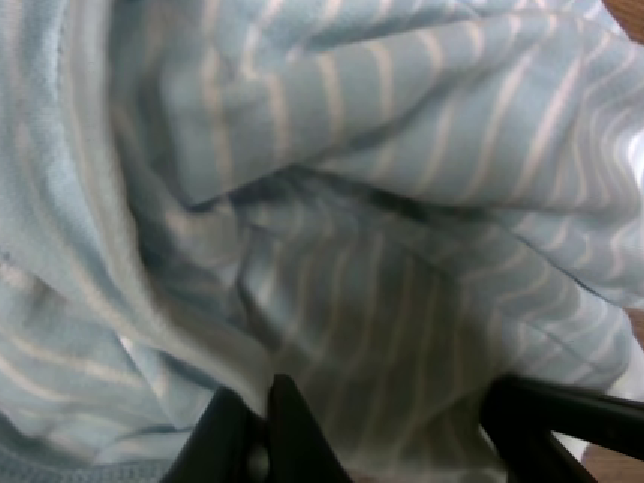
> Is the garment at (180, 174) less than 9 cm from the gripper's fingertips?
Yep.
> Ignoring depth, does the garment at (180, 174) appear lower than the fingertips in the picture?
Nope.
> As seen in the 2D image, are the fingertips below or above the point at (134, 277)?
Below.
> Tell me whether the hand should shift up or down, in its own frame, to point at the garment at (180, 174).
Up.
